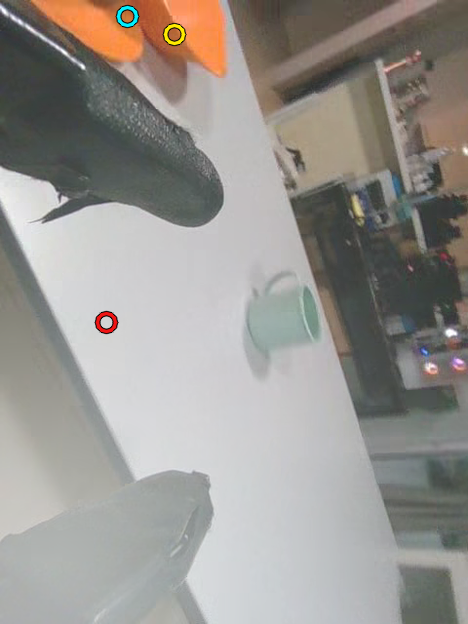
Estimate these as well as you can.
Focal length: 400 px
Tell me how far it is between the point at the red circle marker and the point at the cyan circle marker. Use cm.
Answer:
30.0 centimetres
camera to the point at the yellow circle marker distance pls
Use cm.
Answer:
40.6 centimetres
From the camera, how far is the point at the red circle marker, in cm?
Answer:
29.1 centimetres
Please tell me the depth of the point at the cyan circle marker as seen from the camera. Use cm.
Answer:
37.7 centimetres
